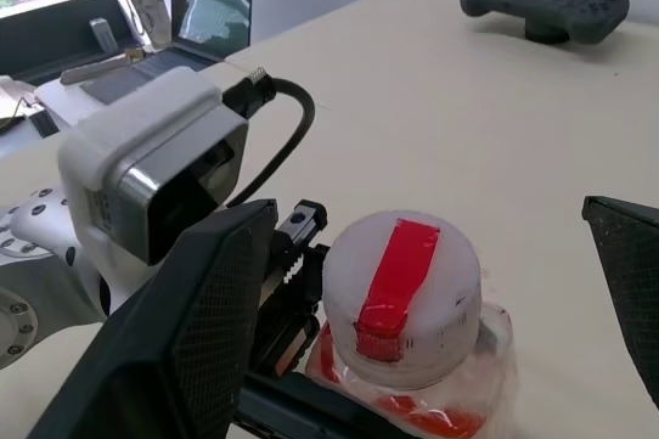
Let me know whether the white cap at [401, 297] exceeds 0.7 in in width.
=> Yep.
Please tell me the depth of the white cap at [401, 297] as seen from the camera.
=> About 10.0 cm.
